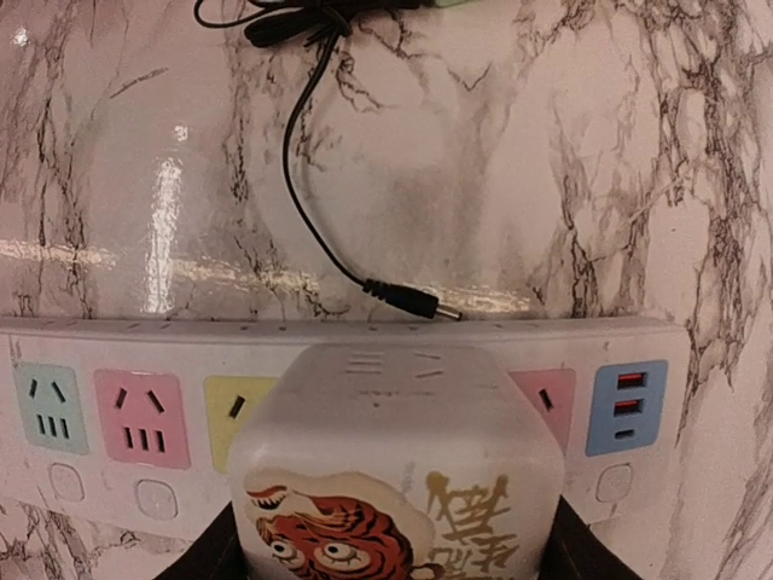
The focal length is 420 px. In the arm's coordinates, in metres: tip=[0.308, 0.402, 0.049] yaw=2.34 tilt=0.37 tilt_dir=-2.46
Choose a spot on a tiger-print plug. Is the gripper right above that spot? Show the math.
Tiger-print plug: pixel (399, 483)
Where the gripper would land: (375, 425)
Error right in the picture ≈ 0.001 m
Error up in the picture ≈ 0.025 m, ignoring height (the point only appears below the landing spot because of the viewpoint)
Picture right, in the arm's axes = (cos(yaw), sin(yaw)) = (cos(2.34), sin(2.34)) = (-0.696, 0.718)
Picture up, in the arm's axes = (-sin(yaw), cos(yaw)) = (-0.718, -0.696)
Move = error right * picture right + error up * picture up = 0.001 * (-0.696, 0.718) + 0.025 * (-0.718, -0.696) = (-0.019, -0.017) m
Target = tip + move = (0.308, 0.402) + (-0.019, -0.017) = (0.289, 0.385) m
Length of the move = sqrt((-0.019)^2 + (-0.017)^2) = 0.025 m
Lined up (within 0.02 m)? 0.025 >= 0.02, so no
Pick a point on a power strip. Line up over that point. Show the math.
Power strip: pixel (85, 344)
Where the gripper would land: (375, 425)
Error right in the picture ≈ -0.089 m
Error up in the picture ≈ 0.035 m
Picture right, in the arm's axes = (cos(yaw), sin(yaw)) = (cos(2.34), sin(2.34)) = (-0.696, 0.718)
Picture up, in the arm's axes = (-sin(yaw), cos(yaw)) = (-0.718, -0.696)
Move = error right * picture right + error up * picture up = -0.089 * (-0.696, 0.718) + 0.035 * (-0.718, -0.696) = (0.037, -0.088) m
Target = tip + move = (0.308, 0.402) + (0.037, -0.088) = (0.345, 0.314) m
Length of the move = sqrt(0.037^2 + (-0.088)^2) = 0.095 m
Already lined up (within 0.02 m)? 0.095 >= 0.02, so no
